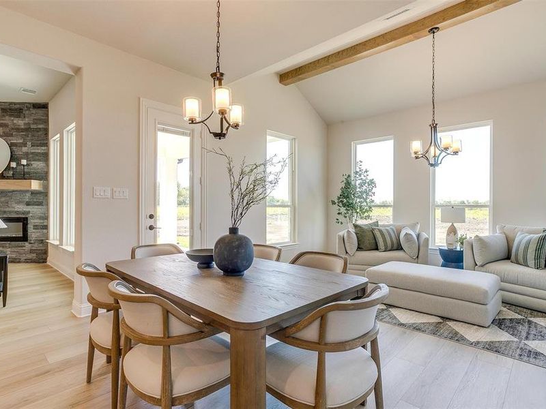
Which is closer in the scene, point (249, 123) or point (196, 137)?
point (196, 137)

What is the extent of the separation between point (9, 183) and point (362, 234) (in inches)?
246

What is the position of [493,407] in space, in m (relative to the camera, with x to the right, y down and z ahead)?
(1.28, 1.18, 1.78)

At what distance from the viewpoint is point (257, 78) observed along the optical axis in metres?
4.95

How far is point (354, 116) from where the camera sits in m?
5.97

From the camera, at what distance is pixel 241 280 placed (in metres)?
1.77

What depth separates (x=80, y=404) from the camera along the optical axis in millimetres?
1756

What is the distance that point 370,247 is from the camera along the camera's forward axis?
4.76 meters

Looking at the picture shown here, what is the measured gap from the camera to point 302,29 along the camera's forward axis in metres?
2.95

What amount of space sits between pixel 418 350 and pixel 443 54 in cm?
389

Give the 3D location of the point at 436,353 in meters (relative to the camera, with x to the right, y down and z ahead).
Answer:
(1.29, 1.18, 2.41)

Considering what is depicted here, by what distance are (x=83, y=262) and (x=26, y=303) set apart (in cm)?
119

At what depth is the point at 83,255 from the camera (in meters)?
3.09

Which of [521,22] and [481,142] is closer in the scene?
[521,22]

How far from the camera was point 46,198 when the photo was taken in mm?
5826

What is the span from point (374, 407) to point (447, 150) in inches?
126

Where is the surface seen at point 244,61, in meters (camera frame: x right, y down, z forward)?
(-0.34, -1.69, 3.57)

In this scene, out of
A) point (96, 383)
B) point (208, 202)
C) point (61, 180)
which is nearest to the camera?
point (96, 383)

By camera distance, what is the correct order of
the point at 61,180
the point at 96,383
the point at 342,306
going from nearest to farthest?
the point at 342,306 → the point at 96,383 → the point at 61,180

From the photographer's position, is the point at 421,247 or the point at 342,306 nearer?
the point at 342,306

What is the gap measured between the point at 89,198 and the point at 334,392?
300 centimetres

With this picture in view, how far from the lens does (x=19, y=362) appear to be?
2.22 meters

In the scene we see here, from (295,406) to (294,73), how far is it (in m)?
4.95
